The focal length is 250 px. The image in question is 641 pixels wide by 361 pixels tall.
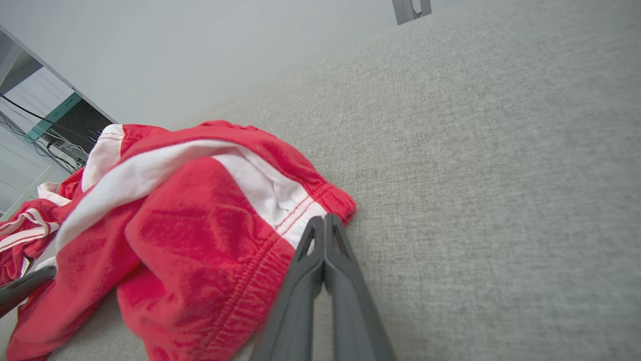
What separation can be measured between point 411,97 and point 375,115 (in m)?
0.024

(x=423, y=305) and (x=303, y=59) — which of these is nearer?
(x=423, y=305)

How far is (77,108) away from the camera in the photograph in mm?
1155

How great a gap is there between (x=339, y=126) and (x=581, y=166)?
0.122 metres

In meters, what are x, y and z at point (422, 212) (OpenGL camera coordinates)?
(0.043, -0.005, -0.103)

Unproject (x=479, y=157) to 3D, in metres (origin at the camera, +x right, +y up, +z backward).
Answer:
(0.070, 0.019, -0.106)

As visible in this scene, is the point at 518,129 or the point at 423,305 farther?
the point at 518,129

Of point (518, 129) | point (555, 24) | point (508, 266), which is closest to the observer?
point (508, 266)

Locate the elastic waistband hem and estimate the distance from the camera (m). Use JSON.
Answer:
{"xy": [321, 200], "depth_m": 0.109}

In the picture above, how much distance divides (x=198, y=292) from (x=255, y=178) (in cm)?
4.9

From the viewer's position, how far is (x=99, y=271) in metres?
0.124

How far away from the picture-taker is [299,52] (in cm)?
57.1

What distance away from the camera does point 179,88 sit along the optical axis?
2.335ft

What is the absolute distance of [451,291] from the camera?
3.22 inches

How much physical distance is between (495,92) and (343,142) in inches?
3.29

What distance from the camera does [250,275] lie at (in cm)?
9.5

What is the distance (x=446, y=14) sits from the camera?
0.212 metres

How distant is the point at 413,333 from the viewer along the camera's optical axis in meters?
0.080
